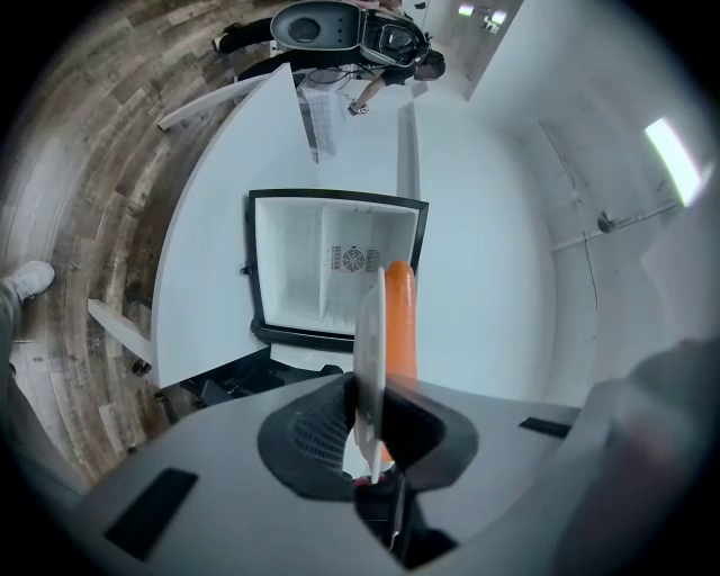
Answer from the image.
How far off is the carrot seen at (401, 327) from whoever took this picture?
11.3 cm

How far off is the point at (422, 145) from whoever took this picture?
126.1 cm

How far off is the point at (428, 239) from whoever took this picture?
117.2 cm

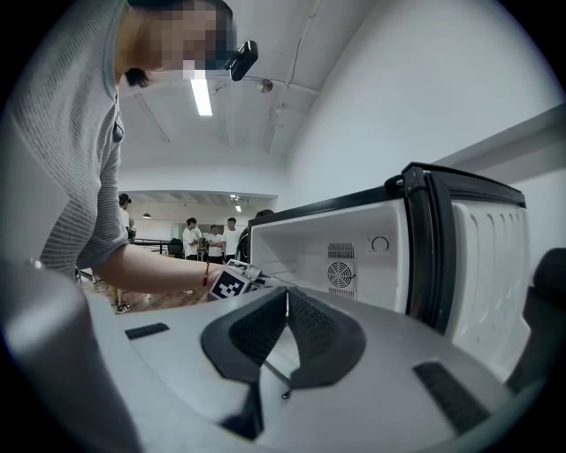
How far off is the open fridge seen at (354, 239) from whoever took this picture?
37.1 cm

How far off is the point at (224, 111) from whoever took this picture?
168.2 cm

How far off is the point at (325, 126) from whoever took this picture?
128.7 cm

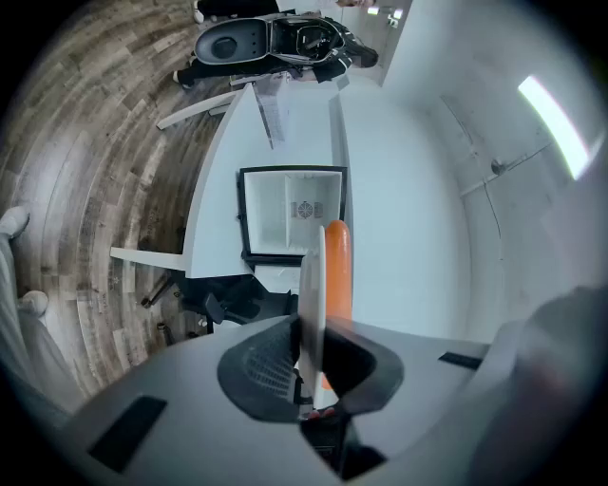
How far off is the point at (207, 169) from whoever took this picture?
40.7 cm

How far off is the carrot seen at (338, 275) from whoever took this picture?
11.5 cm

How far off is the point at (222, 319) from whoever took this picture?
65.4 cm

